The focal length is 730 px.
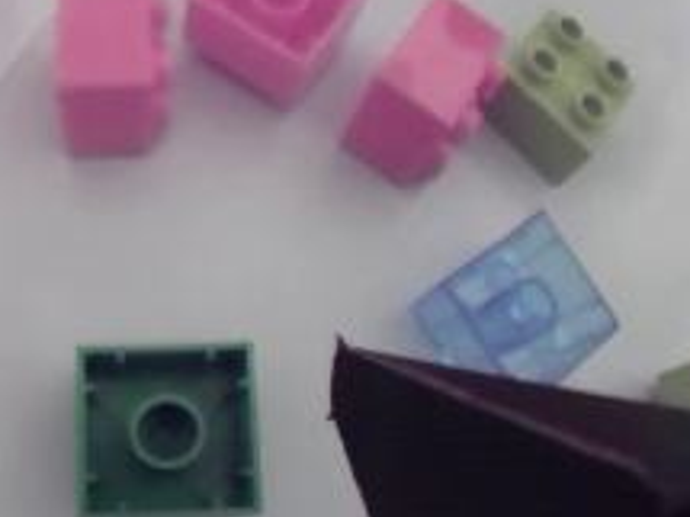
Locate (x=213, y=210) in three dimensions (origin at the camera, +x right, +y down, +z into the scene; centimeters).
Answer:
(-2.9, -1.1, 15.9)

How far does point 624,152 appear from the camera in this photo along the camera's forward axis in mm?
196

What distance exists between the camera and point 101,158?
15.5 centimetres

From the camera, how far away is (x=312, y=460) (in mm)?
148

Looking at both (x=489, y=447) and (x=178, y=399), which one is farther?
(x=178, y=399)

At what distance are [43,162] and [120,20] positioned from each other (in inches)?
1.54

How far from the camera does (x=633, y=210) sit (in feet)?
0.62

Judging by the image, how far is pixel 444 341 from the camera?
15.4 centimetres

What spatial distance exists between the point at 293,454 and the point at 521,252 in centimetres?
6.2

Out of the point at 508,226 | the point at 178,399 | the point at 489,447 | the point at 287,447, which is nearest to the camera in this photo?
the point at 489,447

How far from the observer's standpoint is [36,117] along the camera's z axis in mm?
154

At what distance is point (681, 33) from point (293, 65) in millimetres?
149

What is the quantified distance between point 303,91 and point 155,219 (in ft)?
0.15

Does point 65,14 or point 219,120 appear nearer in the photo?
point 65,14

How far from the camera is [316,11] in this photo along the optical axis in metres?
0.16

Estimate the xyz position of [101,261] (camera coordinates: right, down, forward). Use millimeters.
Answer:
(-51, 1, 148)

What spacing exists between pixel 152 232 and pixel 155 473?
0.06 m

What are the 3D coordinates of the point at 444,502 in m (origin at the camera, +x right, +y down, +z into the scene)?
(0.012, 0.028, 0.080)

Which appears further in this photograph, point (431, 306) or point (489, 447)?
point (431, 306)

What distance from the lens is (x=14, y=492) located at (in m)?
0.13

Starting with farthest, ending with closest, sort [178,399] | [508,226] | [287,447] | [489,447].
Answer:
[508,226] → [287,447] → [178,399] → [489,447]

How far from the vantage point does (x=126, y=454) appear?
12.2 cm

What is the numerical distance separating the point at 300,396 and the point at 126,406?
0.04 metres
